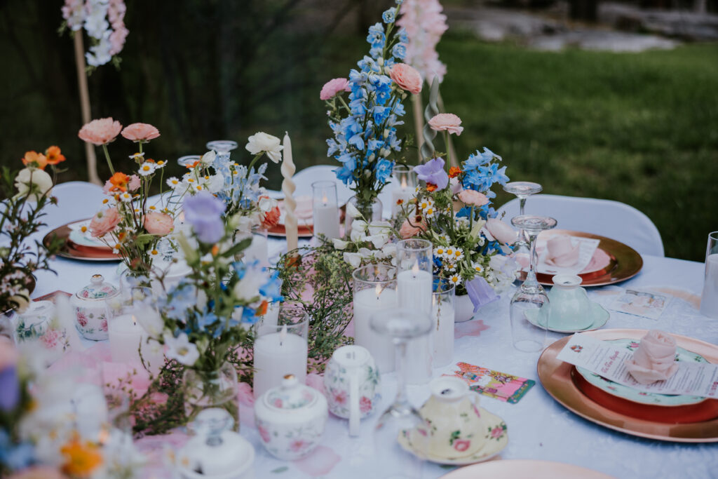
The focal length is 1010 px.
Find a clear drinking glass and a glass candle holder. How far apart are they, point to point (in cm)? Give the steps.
Clear drinking glass: at (531, 291), depth ≈ 179.1 cm
Glass candle holder: at (416, 299), depth ≈ 167.2 cm
Offset in the image plane ≈ 20.9 cm
Depth offset = 179.1 − 167.2 = 11.9 cm
Straight-line distance = √(offset in the image plane² + depth offset²) = √(20.9² + 11.9²) = 24.1 cm
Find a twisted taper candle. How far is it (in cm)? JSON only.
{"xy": [288, 195], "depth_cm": 202.4}
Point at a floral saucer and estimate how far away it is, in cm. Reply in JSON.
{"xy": [637, 393], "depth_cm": 162.3}
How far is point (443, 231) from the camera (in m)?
1.886
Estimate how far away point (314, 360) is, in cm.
174.2
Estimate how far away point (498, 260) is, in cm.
186.3
